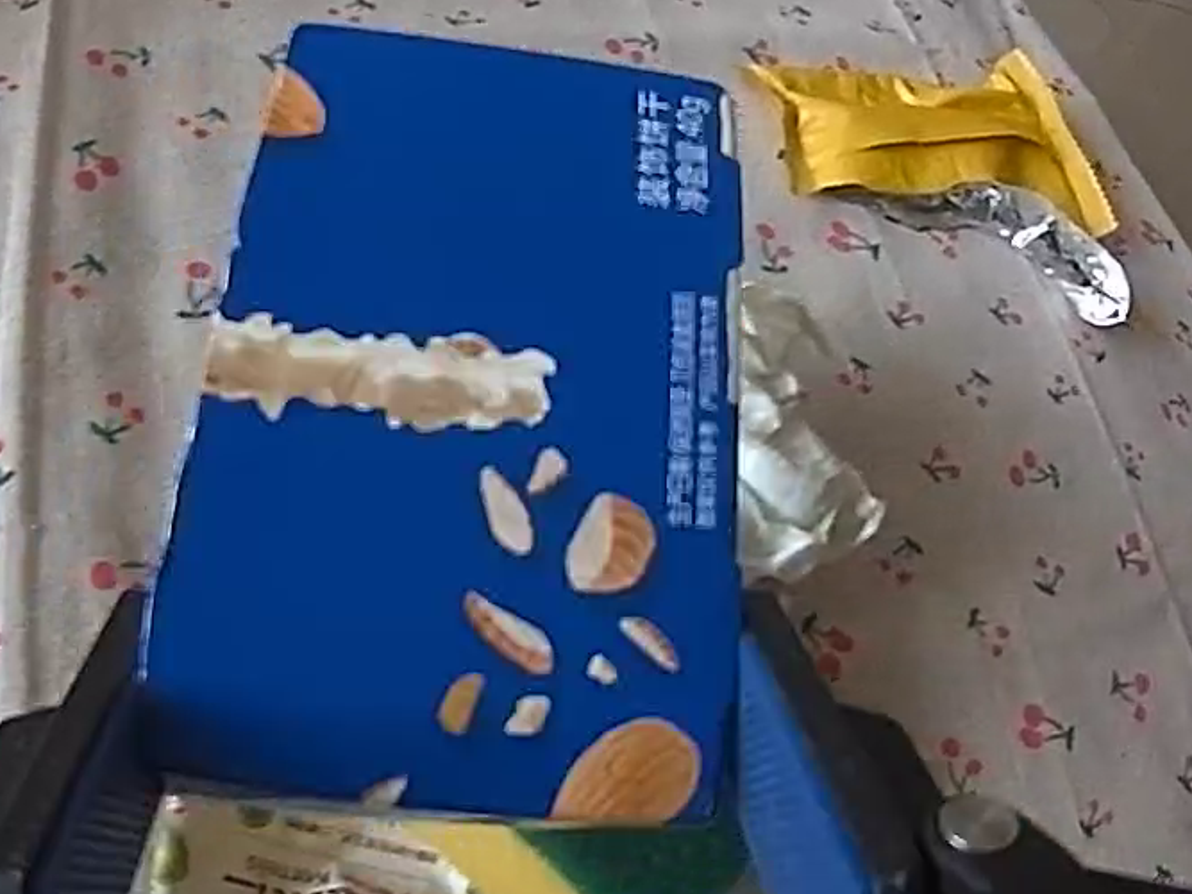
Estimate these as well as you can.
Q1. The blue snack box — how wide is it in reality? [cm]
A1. 6 cm.

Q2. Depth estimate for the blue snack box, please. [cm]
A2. 11 cm.

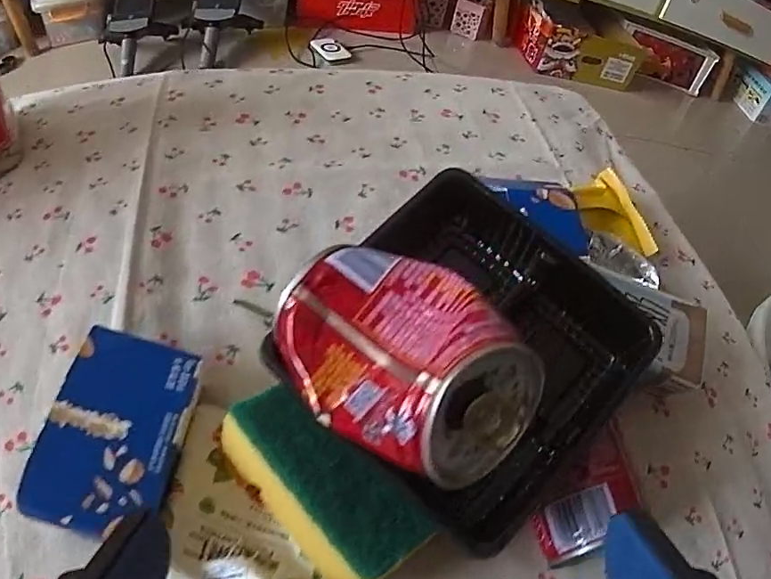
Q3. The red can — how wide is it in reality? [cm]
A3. 6 cm.

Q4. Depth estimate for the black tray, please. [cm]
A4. 22 cm.

